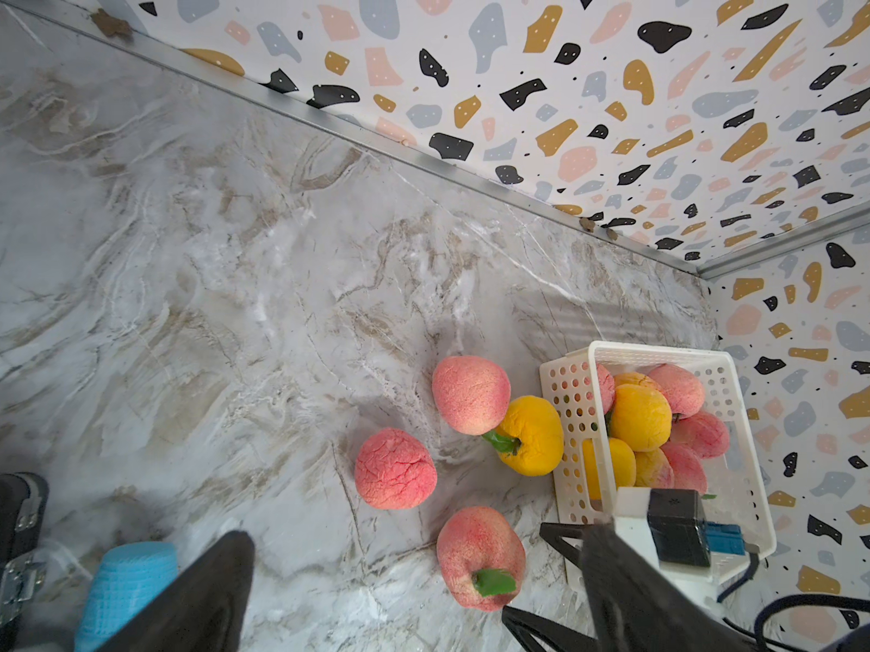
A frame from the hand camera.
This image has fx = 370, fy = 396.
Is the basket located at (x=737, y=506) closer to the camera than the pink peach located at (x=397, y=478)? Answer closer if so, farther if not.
farther
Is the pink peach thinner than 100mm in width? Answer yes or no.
yes
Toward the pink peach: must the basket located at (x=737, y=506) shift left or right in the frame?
left
